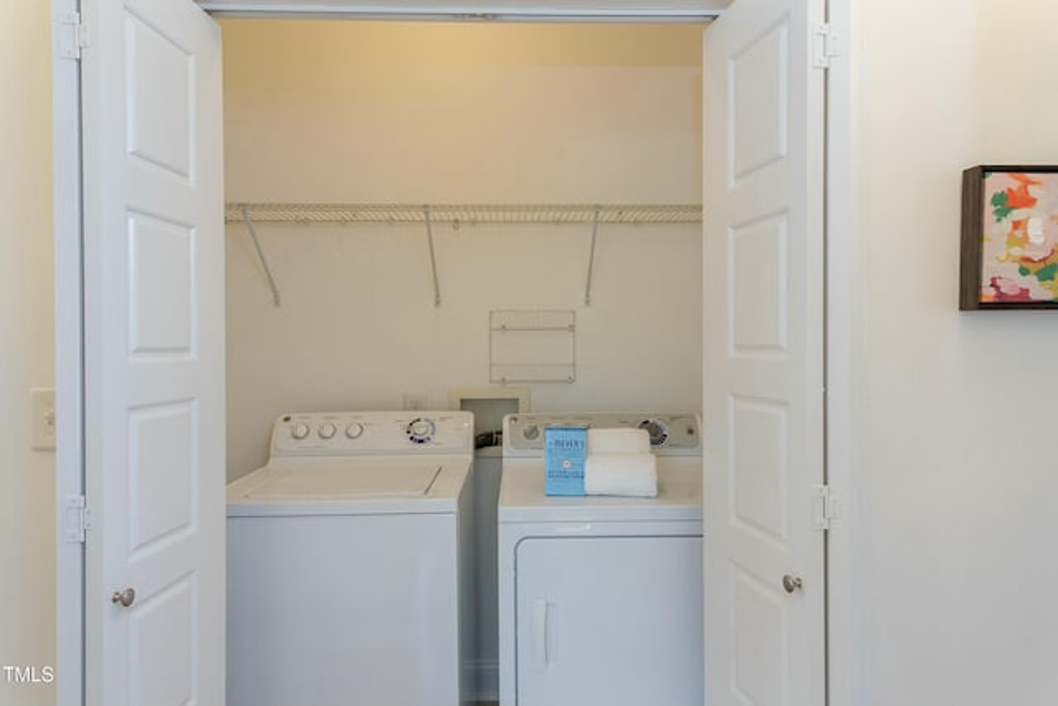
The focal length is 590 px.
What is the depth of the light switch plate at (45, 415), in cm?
139.3
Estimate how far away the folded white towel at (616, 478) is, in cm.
187.2
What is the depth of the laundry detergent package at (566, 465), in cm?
190.1
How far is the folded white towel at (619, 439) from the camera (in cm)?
203.1
